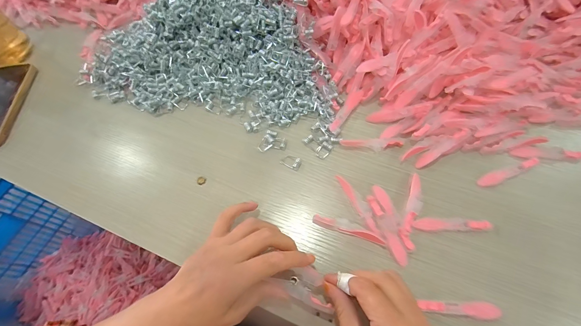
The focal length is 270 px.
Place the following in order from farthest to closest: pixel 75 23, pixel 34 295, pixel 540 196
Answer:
pixel 34 295 > pixel 75 23 > pixel 540 196

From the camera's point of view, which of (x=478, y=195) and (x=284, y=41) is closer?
(x=478, y=195)

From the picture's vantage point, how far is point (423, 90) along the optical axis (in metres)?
0.342

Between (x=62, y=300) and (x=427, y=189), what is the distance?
1.055 meters

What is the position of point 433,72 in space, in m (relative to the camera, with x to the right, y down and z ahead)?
(0.180, -0.114, 0.336)

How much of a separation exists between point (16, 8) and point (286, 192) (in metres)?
0.637

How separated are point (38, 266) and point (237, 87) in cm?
103.2

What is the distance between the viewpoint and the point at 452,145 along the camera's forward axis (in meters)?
0.325

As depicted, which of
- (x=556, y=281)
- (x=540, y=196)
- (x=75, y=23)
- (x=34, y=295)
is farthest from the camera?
(x=34, y=295)

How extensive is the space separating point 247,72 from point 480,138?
0.323 meters

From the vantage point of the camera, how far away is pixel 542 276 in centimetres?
26.2

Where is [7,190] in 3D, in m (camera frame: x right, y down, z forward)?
(-0.807, 0.079, 0.761)

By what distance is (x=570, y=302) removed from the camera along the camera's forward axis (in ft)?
0.823

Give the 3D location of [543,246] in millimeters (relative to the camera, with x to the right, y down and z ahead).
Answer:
(262, 87, 276)

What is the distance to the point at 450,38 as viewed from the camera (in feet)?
1.172

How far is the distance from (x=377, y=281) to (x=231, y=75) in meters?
0.327

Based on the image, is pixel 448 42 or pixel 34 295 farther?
pixel 34 295

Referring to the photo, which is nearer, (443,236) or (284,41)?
(443,236)

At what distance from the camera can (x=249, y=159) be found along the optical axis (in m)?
0.343

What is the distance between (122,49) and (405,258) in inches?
18.93

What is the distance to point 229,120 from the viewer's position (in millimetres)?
375

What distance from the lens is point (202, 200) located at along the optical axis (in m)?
0.323

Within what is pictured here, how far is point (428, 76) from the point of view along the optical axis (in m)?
0.337
